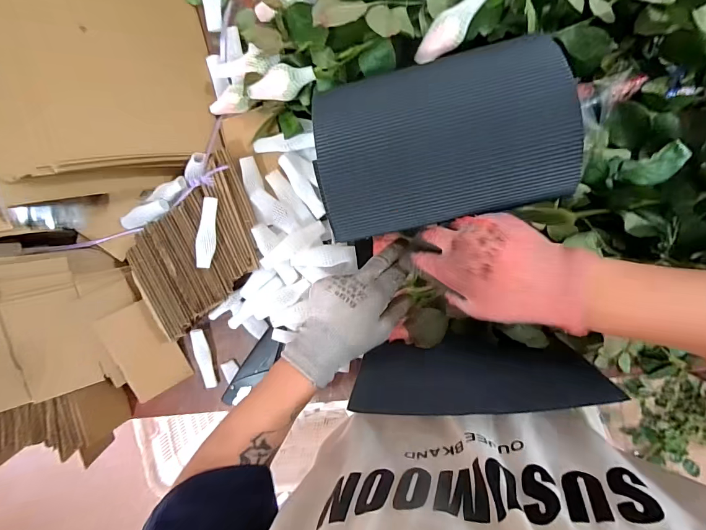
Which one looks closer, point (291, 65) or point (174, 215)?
point (291, 65)

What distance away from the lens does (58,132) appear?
435 mm

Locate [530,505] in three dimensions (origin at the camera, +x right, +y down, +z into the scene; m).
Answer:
(0.111, 0.150, 0.226)

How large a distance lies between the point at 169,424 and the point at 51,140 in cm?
111.9

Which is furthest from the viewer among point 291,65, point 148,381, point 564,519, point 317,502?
point 148,381

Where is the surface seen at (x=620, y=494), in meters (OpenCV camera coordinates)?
(0.162, 0.139, 0.219)

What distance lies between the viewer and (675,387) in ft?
4.19

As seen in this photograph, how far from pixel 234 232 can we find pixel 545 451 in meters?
0.41

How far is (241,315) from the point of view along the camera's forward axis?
506 mm

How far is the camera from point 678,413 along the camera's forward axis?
1275mm

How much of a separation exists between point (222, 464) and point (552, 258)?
1.134 feet

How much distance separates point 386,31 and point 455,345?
0.34 m

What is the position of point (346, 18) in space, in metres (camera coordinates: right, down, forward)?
(-0.007, -0.247, 0.363)

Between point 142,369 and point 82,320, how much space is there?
0.359 feet

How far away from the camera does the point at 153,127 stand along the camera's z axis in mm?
517

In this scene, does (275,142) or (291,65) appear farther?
(275,142)

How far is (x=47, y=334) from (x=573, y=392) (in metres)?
0.63

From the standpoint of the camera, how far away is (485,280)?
0.28m

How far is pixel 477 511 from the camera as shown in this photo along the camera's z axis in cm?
23.3

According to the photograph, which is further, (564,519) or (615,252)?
(615,252)

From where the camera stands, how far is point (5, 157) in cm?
41.2

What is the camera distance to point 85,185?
498 millimetres

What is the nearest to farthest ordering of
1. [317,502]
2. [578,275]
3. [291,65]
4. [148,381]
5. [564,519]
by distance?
[564,519] < [578,275] < [317,502] < [291,65] < [148,381]
